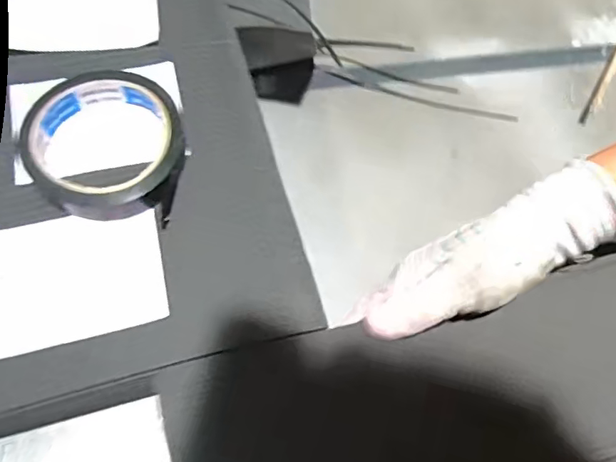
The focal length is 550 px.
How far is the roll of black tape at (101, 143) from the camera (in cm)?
33.9
